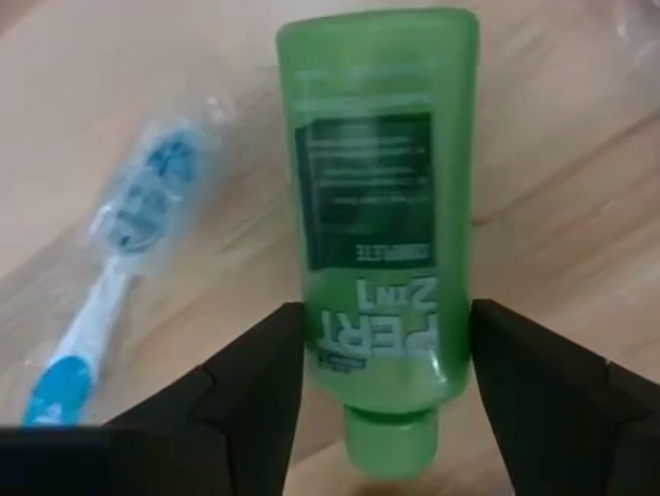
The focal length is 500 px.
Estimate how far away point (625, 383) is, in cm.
6.7
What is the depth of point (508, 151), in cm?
11.7
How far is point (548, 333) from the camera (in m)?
0.086
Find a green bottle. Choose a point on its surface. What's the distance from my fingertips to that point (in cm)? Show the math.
Where the fingertips would meet: pixel (393, 311), depth ≈ 11.0 cm
Green bottle: pixel (375, 143), depth ≈ 8.4 cm
Forward = object depth - fingertip depth = 8.4 - 11.0 = -2.6 cm
Right of the fingertips ≈ -0.5 cm
Down from the fingertips ≈ -3.3 cm
Straight-line distance = sqrt(forward^2 + right^2 + down^2) = sqrt((-2.6)^2 + (-0.5)^2 + (-3.3)^2) = 4.2 cm
